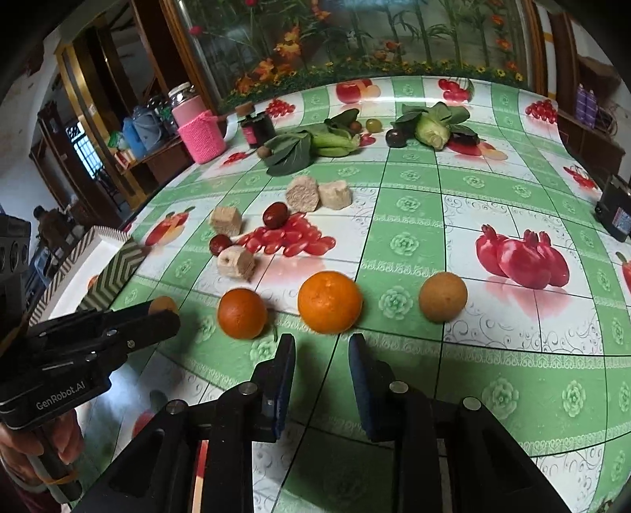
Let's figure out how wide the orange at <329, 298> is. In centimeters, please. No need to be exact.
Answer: 3 centimeters
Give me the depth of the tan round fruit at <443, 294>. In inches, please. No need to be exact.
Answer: 4 inches
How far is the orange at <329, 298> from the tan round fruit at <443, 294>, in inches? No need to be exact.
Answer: 2 inches
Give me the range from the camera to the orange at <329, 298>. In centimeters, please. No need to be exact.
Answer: 12 centimeters
